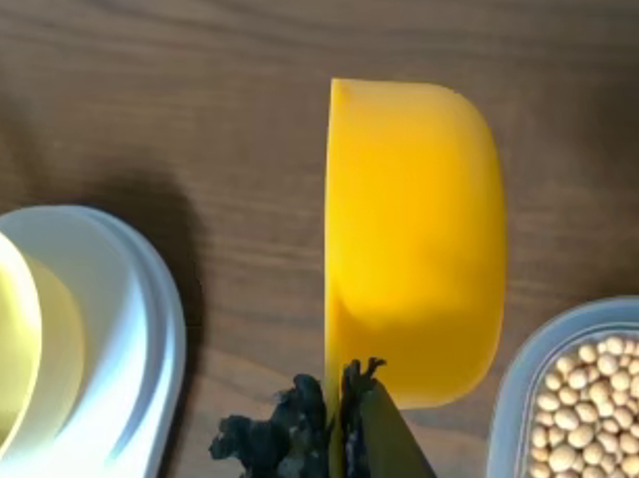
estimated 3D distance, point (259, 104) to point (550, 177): 6.1 in
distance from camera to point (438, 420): 11.5 in
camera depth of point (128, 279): 12.3 in
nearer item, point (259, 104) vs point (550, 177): point (550, 177)
